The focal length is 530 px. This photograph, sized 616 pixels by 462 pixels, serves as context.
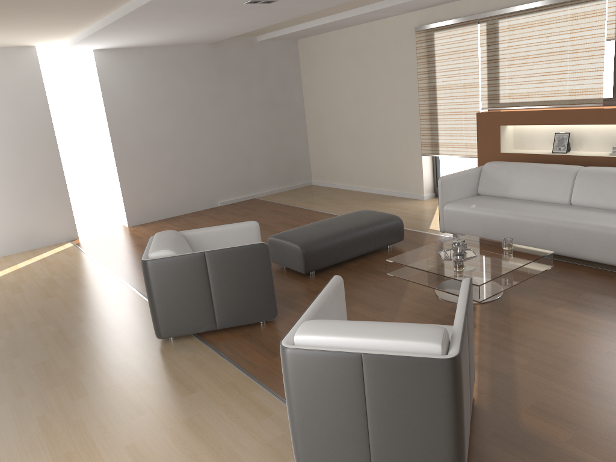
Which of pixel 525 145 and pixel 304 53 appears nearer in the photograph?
pixel 525 145

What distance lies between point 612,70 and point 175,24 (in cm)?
457

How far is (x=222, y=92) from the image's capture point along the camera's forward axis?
8444mm

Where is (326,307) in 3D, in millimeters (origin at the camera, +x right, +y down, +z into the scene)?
(94, 394, 2741)

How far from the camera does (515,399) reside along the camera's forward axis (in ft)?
9.27

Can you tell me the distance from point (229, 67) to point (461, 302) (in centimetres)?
691

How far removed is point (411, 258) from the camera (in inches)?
168

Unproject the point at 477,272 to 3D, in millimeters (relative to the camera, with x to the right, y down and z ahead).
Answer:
(1217, 299, 3820)

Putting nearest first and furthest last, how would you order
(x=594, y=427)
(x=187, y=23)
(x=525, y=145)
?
(x=594, y=427), (x=187, y=23), (x=525, y=145)

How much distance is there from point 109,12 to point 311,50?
4336 mm

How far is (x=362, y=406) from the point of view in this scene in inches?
86.3

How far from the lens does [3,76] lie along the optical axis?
6703 mm

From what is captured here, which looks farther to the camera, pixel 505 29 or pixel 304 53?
pixel 304 53

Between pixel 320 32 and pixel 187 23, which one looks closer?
pixel 187 23

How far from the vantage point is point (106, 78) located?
741cm

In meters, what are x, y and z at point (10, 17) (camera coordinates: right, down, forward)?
(-2.68, -1.92, 4.81)

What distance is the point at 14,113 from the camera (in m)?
6.83

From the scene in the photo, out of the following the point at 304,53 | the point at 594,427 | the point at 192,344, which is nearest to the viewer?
the point at 594,427

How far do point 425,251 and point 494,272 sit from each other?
2.34 ft

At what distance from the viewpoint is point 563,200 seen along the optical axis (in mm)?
5092

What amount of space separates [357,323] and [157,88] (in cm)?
655

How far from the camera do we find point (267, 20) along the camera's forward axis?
628cm

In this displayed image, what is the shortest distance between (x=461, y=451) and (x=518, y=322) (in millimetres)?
1770
